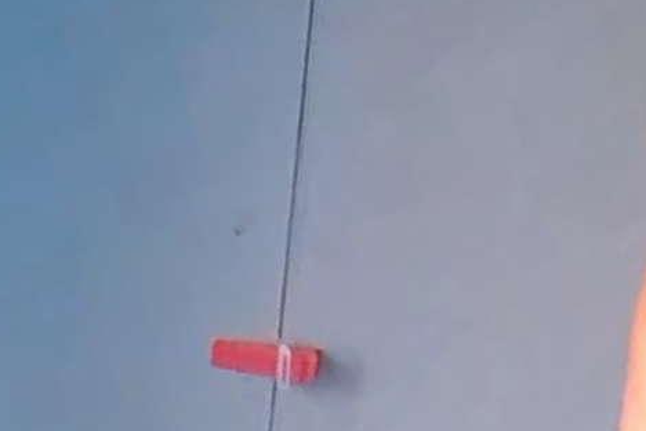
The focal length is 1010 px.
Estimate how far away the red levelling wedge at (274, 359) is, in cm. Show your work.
Edge pixels: (210, 355), (323, 367)
Physical size: about 7.2 cm
Apparent size = sqrt((323 - 210)^2 + (367 - 355)^2) = 114 px
Depth = focal length * physical size / apparent size = 1010 * 7.2 / 114 = 63.8 cm
